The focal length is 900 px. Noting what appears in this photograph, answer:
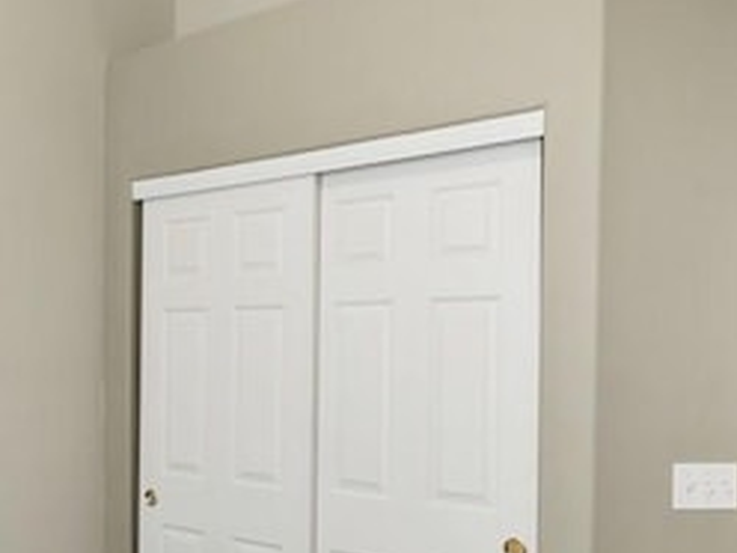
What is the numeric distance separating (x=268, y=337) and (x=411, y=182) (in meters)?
0.66

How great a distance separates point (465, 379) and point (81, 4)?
1903mm

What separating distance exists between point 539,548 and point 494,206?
895 mm

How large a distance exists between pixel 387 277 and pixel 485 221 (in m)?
0.32

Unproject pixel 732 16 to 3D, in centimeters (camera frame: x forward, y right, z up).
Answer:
(246, 85, 63)

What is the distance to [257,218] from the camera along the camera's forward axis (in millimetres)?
2922

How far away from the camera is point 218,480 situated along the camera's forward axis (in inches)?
116

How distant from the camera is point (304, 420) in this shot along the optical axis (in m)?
2.79

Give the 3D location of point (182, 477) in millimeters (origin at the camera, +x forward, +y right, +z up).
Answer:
(3023, -646, -694)

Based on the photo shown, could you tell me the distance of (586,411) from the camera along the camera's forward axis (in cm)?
235

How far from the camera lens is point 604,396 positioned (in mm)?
2356

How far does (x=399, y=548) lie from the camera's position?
103 inches

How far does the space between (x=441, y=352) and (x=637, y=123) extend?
76 centimetres

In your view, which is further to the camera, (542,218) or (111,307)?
(111,307)

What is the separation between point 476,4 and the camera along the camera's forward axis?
2.57 metres

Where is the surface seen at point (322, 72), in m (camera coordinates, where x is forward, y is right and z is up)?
(2.80, -0.16, 0.61)

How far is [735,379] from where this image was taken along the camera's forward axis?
7.99 ft

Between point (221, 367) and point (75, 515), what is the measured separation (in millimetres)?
781

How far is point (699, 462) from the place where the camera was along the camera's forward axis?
242cm

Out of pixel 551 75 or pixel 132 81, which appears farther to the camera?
pixel 132 81
